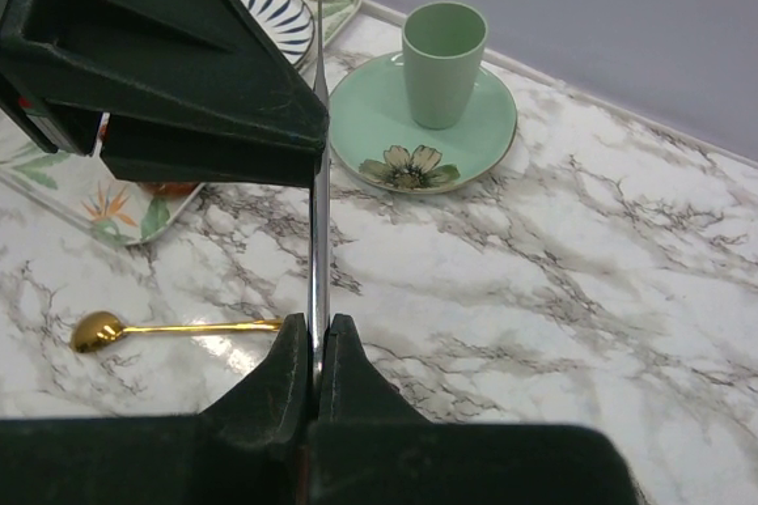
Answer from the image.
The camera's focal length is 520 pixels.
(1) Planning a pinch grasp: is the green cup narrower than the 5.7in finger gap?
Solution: yes
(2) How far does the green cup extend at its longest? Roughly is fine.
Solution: 5in end to end.
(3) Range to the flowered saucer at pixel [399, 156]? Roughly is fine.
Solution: It's about 21in away.
